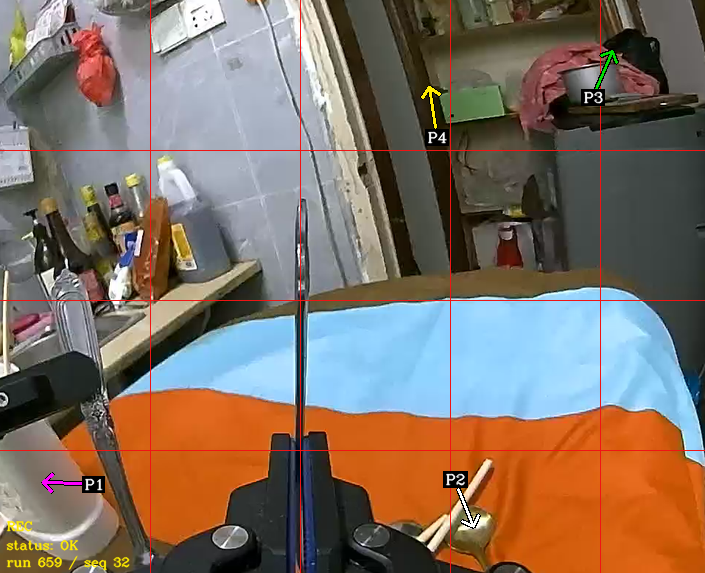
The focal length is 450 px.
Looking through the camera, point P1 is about 215 millimeters away.
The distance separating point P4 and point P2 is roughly 1853 millimeters.
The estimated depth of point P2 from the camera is 208 millimeters.
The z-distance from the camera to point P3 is 1284 millimeters.
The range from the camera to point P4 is 1768 millimeters.
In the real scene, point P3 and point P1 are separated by 1856 millimeters, point to point.
